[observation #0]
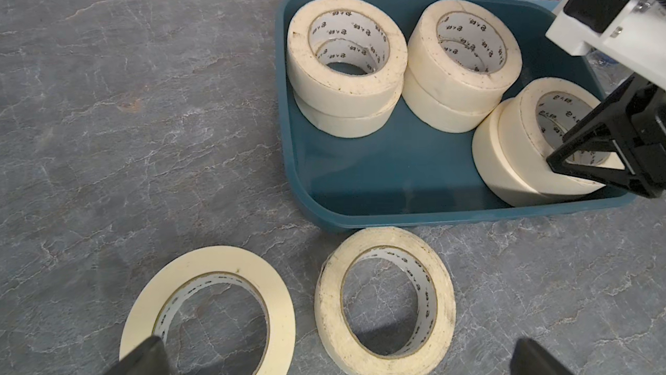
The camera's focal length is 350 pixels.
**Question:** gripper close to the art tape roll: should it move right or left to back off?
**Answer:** Left

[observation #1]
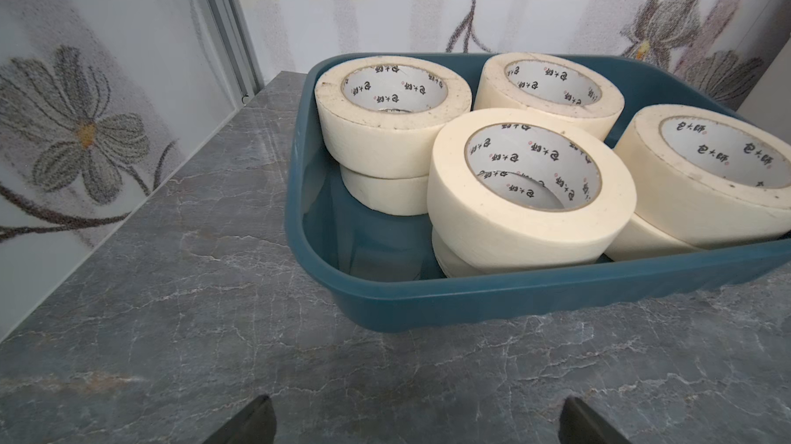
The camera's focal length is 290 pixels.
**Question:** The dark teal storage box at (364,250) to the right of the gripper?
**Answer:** No

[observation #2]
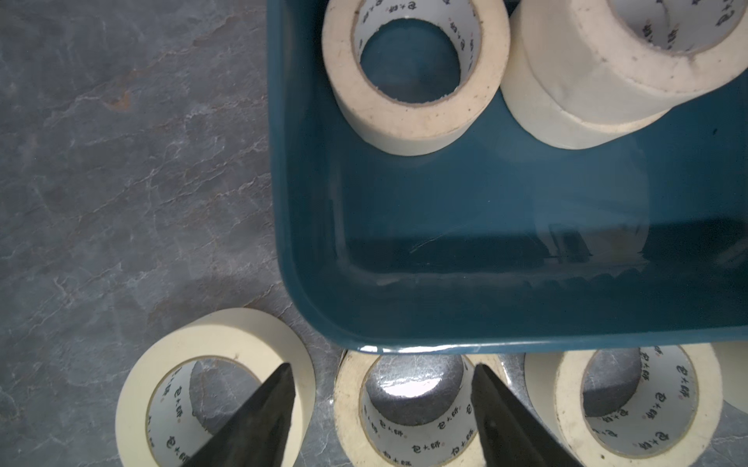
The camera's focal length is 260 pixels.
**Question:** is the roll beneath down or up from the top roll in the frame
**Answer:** Down

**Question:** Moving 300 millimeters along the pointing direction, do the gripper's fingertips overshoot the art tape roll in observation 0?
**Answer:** Yes

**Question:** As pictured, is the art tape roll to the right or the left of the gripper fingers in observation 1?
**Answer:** Left

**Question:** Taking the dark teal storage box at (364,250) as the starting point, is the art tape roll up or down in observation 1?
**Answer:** Up

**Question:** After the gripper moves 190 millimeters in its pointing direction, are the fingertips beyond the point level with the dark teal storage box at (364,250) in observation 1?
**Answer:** Yes

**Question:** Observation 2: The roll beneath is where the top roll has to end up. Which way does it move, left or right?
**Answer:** Right

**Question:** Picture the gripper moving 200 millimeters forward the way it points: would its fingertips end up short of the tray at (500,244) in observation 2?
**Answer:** No

